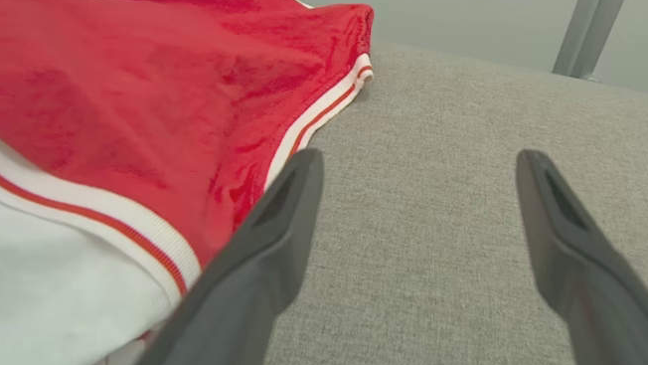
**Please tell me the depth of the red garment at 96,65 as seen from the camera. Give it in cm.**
22.3 cm.

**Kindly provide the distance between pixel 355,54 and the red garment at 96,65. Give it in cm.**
17.2 cm.

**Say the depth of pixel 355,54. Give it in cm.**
34.0 cm.

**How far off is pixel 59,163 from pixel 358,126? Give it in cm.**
17.3 cm.

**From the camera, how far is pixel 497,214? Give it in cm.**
26.3 cm.

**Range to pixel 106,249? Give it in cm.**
17.9 cm.

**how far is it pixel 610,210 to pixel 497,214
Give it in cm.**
7.4 cm.

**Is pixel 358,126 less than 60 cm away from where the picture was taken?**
Yes.

